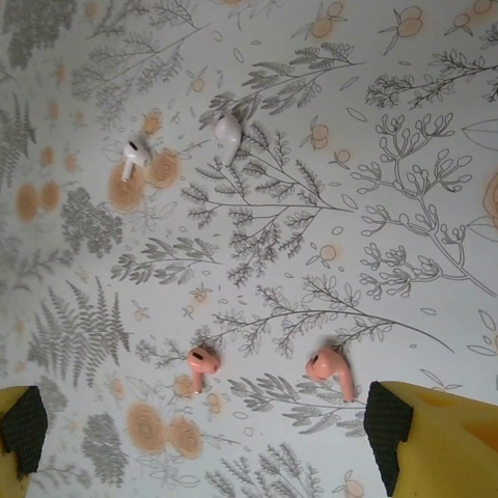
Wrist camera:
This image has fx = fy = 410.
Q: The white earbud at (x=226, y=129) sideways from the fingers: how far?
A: 0.016 m to the right
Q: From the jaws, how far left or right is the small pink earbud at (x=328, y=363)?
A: 0.069 m to the right
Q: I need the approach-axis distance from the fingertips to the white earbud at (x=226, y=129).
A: approximately 0.194 m
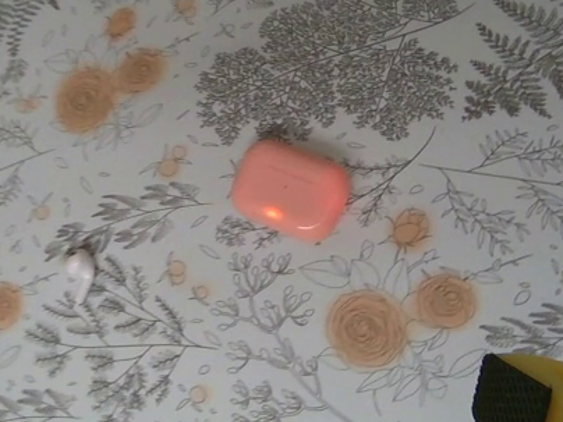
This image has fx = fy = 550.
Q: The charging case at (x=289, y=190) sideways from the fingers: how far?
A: 0.044 m to the right
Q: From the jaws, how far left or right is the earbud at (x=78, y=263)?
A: 0.074 m to the left
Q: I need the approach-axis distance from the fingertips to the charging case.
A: approximately 0.181 m
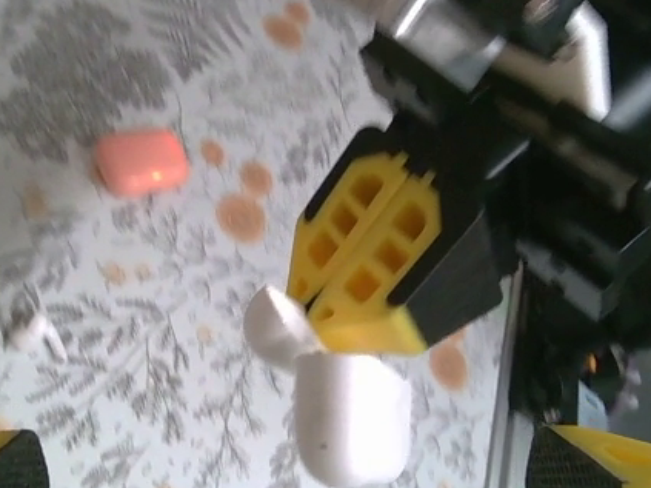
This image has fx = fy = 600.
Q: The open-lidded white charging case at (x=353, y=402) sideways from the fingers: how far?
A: 0.016 m to the right
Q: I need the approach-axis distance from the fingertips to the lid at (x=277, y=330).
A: approximately 0.060 m
